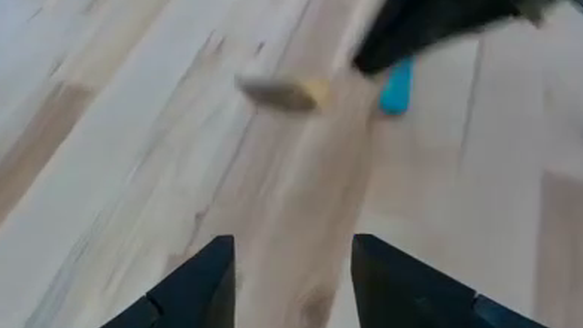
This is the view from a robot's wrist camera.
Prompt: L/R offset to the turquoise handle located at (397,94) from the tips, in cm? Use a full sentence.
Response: Lining my fingers up with the turquoise handle located at (397,94) takes a sideways move of 8 cm to the right.

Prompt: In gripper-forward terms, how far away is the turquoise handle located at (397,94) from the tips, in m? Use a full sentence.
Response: Measured along the approach axis, the fingertips are short of the turquoise handle located at (397,94) by 0.20 m.

